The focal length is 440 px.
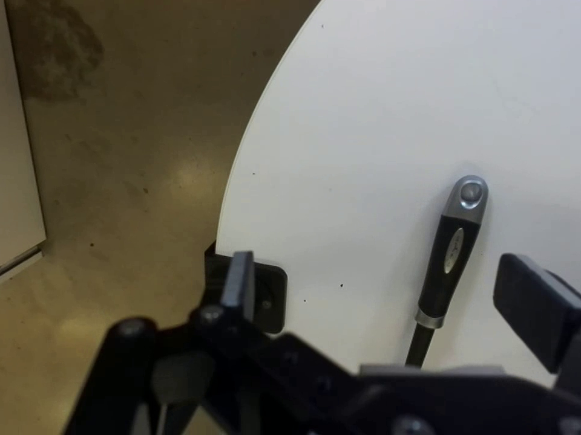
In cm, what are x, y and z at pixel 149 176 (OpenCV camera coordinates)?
(-43.5, -12.6, 137.3)

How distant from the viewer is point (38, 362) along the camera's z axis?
1883mm

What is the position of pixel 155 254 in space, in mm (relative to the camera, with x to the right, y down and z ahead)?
(-453, 125, 1486)

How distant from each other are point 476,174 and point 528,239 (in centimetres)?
6.6

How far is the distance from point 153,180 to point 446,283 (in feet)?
3.854

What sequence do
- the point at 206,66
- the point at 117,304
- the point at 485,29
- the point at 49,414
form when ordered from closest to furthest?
the point at 485,29
the point at 206,66
the point at 117,304
the point at 49,414

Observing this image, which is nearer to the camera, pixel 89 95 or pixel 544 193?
pixel 544 193

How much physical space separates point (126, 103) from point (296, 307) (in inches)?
42.05

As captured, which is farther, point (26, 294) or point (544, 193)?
point (26, 294)

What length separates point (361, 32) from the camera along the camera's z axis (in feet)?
1.096

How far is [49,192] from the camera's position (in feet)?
4.985

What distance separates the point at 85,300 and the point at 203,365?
5.748ft

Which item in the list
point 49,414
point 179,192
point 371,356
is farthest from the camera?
point 49,414

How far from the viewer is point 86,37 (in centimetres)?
124.9

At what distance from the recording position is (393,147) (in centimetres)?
35.6

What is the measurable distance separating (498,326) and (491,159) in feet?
0.492

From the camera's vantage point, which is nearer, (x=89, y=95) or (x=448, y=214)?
(x=448, y=214)

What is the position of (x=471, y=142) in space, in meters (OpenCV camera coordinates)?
(0.137, -0.057, 0.337)

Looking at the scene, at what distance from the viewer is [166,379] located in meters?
0.110

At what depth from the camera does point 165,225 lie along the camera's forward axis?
1427 millimetres

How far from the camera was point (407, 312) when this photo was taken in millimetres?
408

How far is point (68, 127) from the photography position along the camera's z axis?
1.389 metres

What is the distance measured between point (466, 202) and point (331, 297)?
15.7cm
